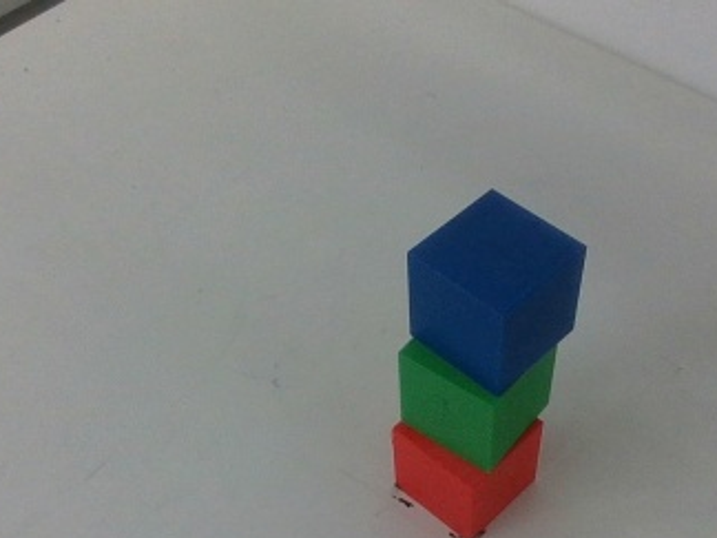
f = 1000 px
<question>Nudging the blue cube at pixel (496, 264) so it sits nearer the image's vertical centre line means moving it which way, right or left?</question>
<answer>left</answer>
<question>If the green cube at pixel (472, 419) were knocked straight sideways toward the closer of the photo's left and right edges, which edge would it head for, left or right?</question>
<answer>right</answer>
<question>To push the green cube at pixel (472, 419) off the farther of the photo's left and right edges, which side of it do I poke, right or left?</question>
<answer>right</answer>
